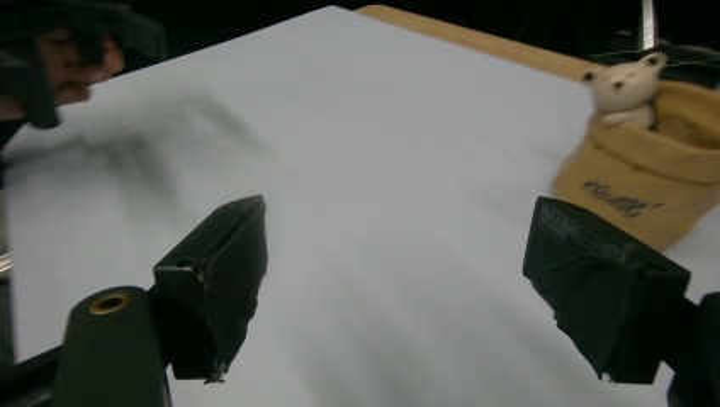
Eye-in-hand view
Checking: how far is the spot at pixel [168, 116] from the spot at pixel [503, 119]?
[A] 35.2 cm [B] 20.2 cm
A
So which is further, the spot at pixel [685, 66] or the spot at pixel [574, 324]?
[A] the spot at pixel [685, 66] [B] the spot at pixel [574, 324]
A
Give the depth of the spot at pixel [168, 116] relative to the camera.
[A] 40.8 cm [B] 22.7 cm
A
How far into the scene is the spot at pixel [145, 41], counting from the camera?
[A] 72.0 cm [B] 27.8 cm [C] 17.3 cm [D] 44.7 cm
B
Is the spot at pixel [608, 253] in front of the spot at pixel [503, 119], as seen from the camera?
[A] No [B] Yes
B
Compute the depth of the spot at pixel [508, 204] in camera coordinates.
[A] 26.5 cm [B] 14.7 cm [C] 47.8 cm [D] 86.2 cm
A
